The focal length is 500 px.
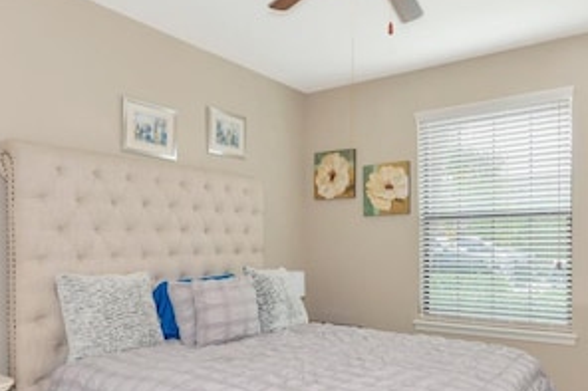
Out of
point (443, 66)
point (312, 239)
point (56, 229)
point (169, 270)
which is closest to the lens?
point (56, 229)

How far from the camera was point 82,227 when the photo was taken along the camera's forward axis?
294cm

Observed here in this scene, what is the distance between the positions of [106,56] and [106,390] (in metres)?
2.03

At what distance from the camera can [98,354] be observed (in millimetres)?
2659

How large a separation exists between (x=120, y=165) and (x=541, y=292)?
3021mm

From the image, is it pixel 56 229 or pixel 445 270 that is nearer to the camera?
pixel 56 229

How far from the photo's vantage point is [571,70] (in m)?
3.36

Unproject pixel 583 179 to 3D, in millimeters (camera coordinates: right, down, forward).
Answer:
(2049, -111, 3290)

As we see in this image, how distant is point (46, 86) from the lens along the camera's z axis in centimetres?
302

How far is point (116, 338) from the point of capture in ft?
9.02

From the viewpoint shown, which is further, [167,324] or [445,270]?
[445,270]

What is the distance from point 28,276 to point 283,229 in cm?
231

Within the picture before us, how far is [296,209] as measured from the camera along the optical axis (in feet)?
15.7

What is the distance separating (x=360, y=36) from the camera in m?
3.53

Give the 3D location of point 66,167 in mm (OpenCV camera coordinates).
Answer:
(-1220, -147, 2895)

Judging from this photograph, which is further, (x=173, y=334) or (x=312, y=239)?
(x=312, y=239)

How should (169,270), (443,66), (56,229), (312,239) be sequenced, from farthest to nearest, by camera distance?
(312,239), (443,66), (169,270), (56,229)

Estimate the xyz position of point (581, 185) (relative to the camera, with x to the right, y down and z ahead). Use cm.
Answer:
(204, -7, 330)

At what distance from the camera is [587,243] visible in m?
3.26

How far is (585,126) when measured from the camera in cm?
329

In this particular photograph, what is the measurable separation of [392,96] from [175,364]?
9.56ft

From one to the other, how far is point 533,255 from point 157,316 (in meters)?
2.64

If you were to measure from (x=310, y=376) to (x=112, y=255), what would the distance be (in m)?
1.53
